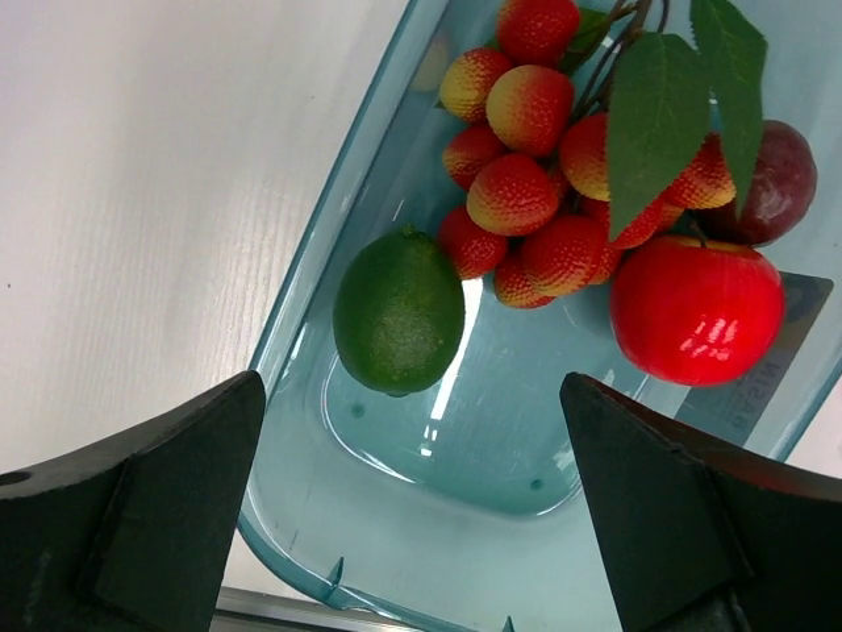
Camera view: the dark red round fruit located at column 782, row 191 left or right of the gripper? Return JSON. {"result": "right"}
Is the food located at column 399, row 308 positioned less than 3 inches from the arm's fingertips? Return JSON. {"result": false}
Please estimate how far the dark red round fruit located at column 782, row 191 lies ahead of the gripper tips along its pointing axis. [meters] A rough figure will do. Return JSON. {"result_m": 0.13}
